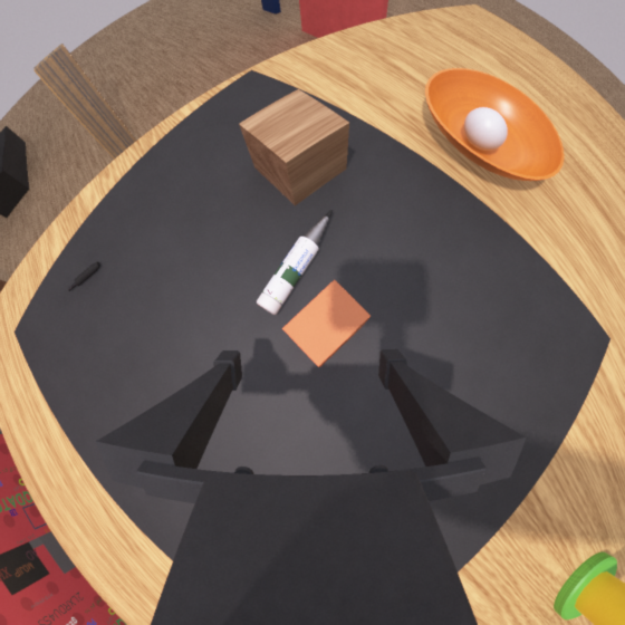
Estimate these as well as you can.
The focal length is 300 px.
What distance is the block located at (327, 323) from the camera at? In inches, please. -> The depth is 6.9 in.
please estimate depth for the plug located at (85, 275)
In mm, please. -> I'd estimate 227 mm.
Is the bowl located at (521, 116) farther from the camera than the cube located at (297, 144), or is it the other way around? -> The more distant is the bowl.
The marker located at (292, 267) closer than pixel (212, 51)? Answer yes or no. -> Yes.
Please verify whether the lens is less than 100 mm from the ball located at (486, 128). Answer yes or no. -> No.
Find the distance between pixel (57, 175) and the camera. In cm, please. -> Roughly 132.1 cm.
